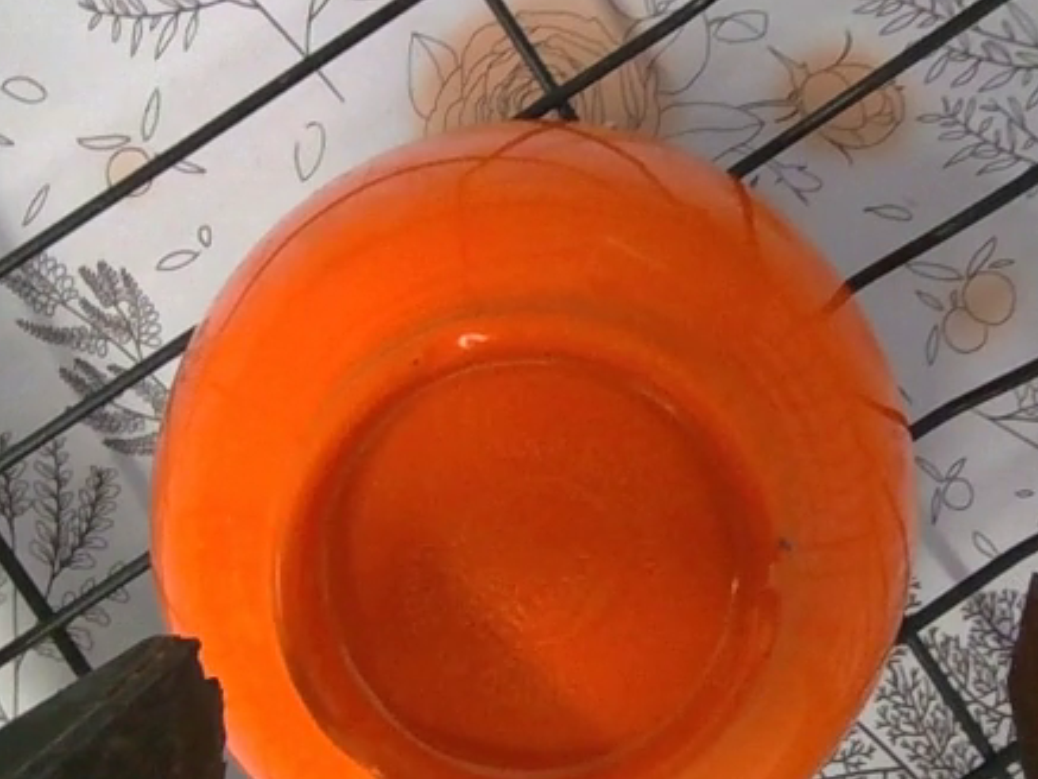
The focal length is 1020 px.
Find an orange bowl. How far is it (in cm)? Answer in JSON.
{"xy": [535, 466], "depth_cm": 11.0}
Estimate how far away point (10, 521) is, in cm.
18.8
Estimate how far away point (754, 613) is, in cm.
11.0
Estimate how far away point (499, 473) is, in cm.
11.0
